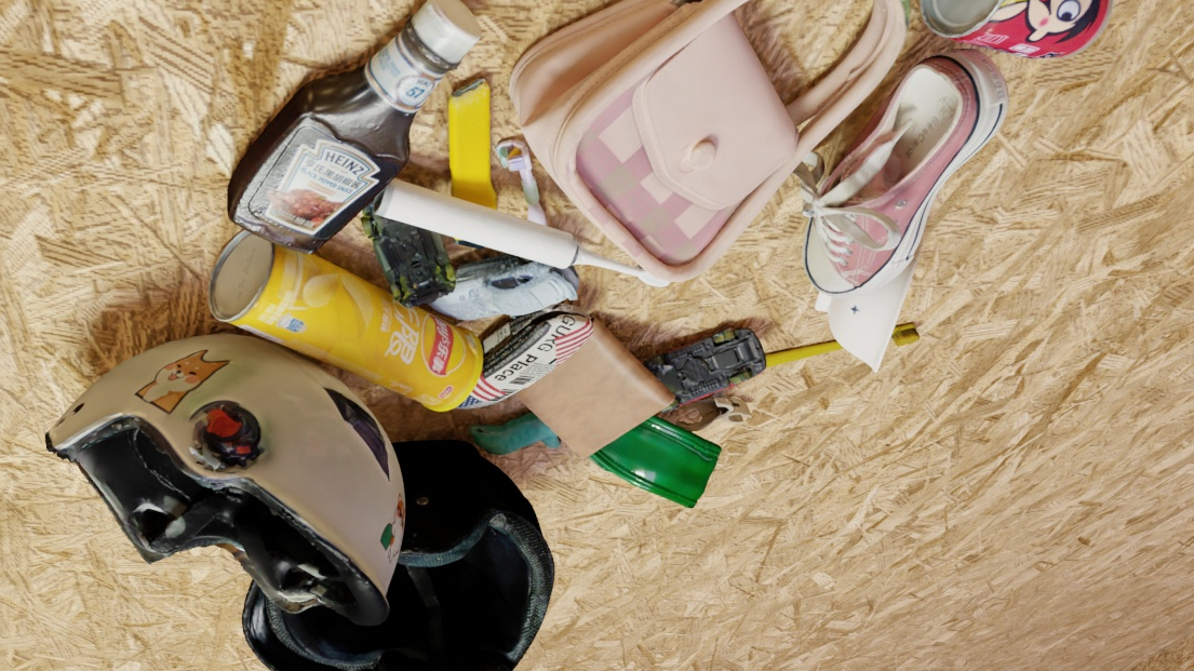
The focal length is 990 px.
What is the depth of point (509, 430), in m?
0.945
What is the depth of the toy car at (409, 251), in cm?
70.1
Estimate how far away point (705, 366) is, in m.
0.881
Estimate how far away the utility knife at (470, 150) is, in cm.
66.7
